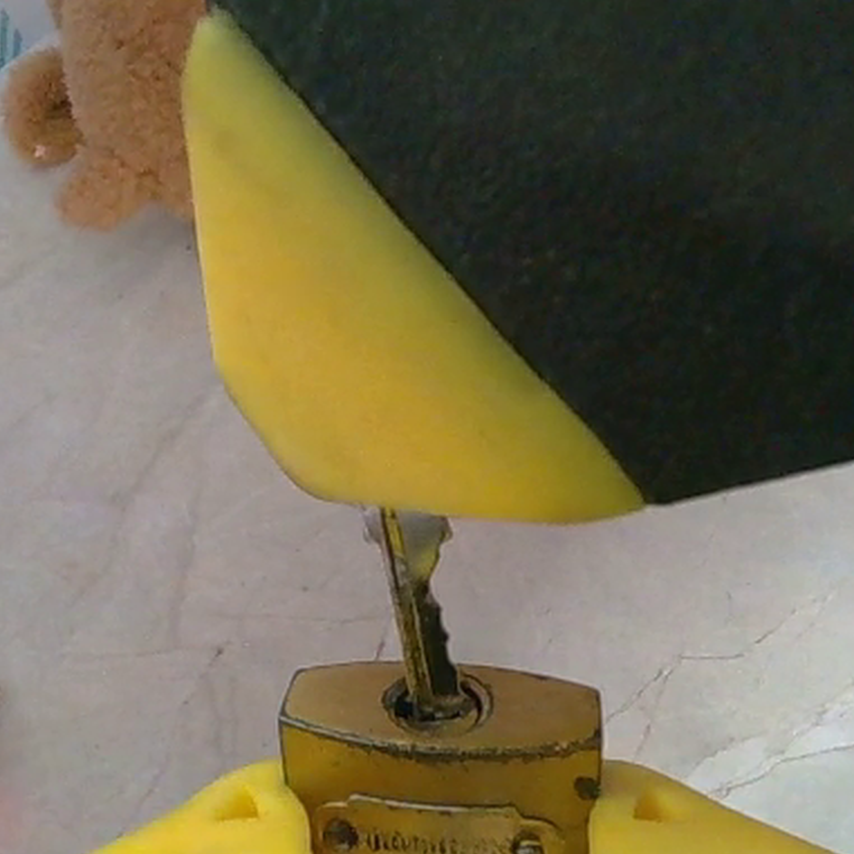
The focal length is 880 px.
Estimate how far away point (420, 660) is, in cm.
8.5
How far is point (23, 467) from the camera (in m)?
0.35
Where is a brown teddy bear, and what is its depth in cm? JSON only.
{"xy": [95, 99], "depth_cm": 33.6}
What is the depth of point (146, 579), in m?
0.30
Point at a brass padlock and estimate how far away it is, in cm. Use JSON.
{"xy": [449, 823], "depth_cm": 7.9}
